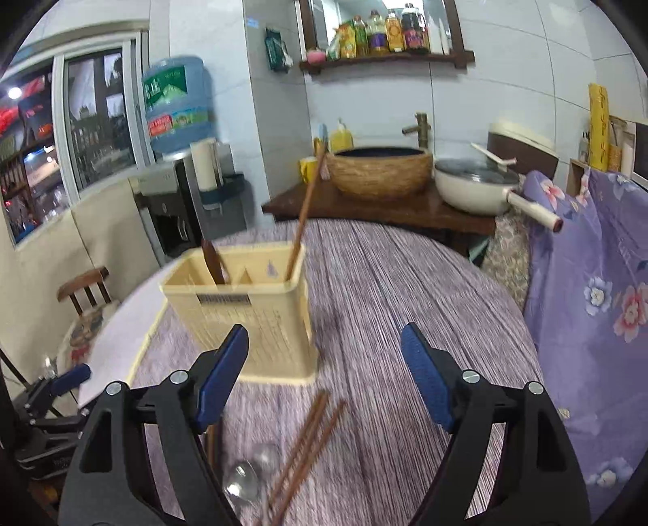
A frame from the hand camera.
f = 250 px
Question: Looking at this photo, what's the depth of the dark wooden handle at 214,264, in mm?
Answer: It's roughly 249 mm from the lens.

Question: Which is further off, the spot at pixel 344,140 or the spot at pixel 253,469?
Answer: The spot at pixel 344,140 is more distant.

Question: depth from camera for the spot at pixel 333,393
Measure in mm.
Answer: Maybe 257 mm.

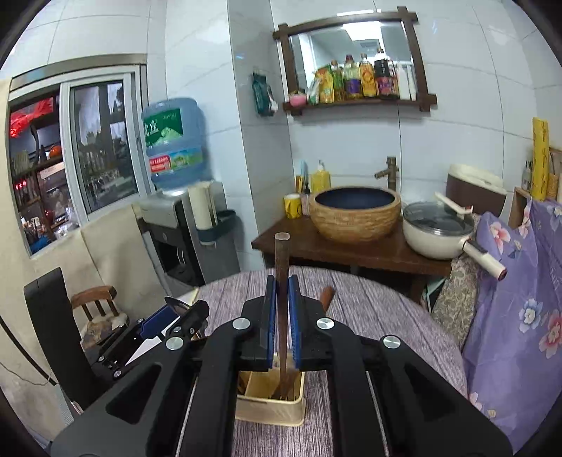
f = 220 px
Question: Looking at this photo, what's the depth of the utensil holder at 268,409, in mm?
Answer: It's roughly 201 mm from the lens.

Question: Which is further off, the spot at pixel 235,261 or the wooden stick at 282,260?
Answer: The spot at pixel 235,261 is more distant.

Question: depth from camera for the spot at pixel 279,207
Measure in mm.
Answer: Maybe 1088 mm.

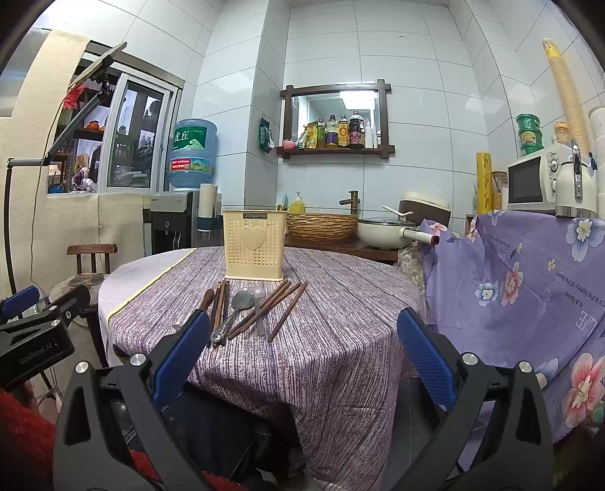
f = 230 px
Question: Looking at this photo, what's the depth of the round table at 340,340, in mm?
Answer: It's roughly 268 mm from the lens.

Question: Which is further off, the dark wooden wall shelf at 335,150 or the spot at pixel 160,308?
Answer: The dark wooden wall shelf at 335,150 is more distant.

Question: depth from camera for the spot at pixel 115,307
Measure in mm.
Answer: Maybe 279 mm.

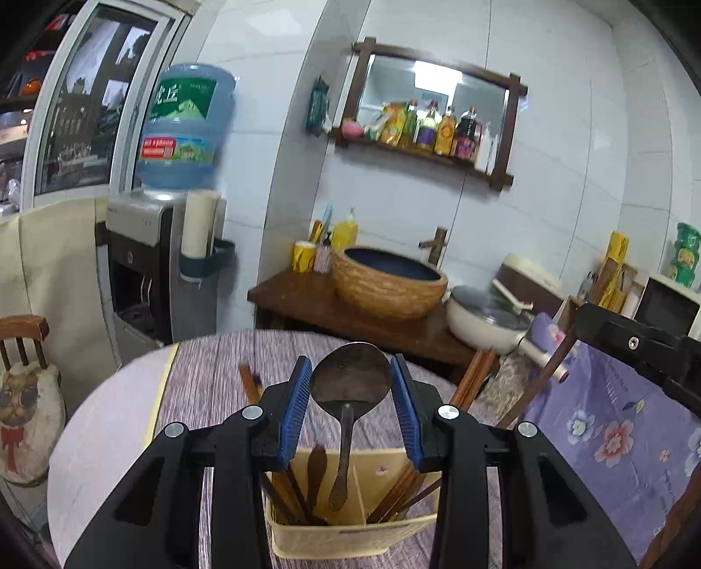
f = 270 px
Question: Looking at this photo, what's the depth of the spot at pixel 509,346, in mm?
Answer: It's roughly 660 mm from the lens.

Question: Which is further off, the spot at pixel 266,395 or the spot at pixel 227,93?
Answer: The spot at pixel 227,93 is more distant.

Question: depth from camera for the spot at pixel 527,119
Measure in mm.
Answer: Maybe 786 mm.

